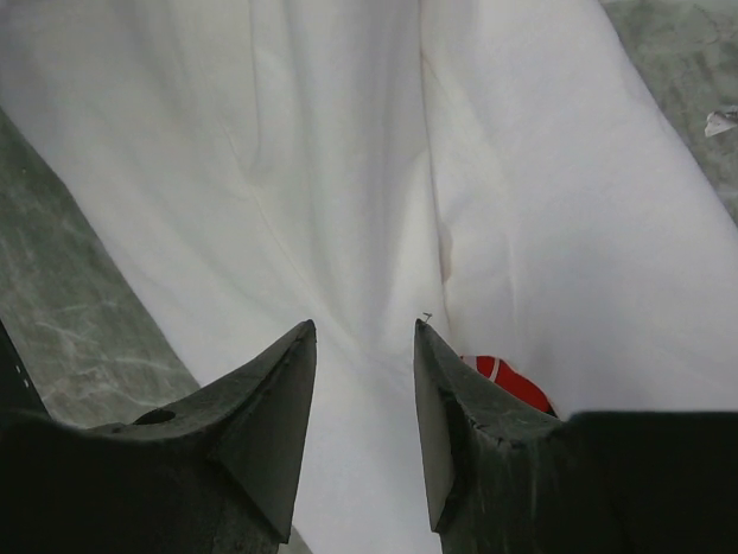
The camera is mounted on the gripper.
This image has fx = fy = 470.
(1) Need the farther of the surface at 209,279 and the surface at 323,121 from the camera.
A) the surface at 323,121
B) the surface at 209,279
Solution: B) the surface at 209,279
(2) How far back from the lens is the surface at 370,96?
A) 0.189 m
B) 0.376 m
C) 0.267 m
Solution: A) 0.189 m
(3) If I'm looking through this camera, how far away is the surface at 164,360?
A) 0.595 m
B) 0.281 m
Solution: B) 0.281 m
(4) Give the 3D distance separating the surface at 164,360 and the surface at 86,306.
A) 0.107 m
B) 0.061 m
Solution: B) 0.061 m
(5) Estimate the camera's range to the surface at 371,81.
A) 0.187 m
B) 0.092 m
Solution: A) 0.187 m
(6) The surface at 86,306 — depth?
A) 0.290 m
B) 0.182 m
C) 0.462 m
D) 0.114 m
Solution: A) 0.290 m
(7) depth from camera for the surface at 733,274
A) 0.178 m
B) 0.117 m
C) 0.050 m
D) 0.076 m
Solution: A) 0.178 m
